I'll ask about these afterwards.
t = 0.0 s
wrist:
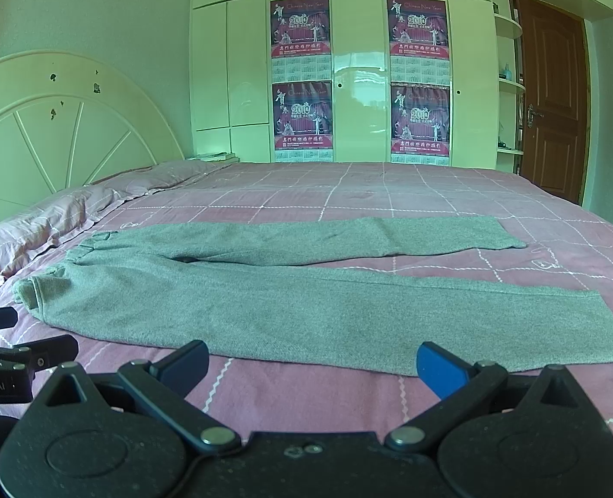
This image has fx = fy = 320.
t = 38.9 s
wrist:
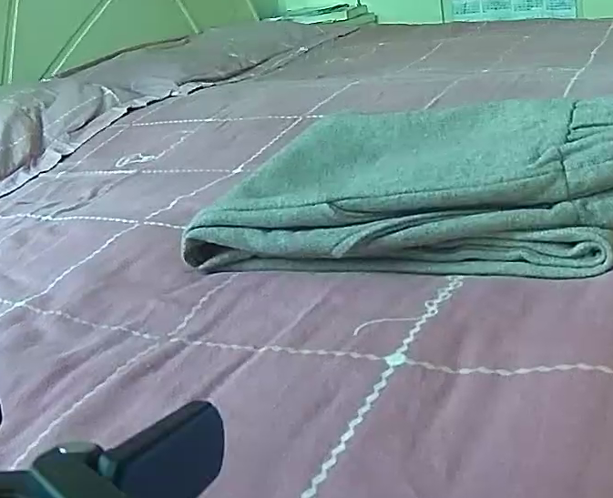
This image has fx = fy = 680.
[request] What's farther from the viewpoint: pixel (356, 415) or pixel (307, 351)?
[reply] Pixel (307, 351) is further away.
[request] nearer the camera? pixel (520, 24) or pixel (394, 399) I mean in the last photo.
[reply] Pretty sure it's pixel (394, 399).
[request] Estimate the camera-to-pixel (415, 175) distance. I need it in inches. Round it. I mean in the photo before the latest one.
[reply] 45 inches from the camera.
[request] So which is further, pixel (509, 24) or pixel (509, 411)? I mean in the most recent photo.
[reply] Pixel (509, 24) lies farther out.
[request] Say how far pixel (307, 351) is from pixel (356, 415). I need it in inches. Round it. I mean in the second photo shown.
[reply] Around 3 inches.
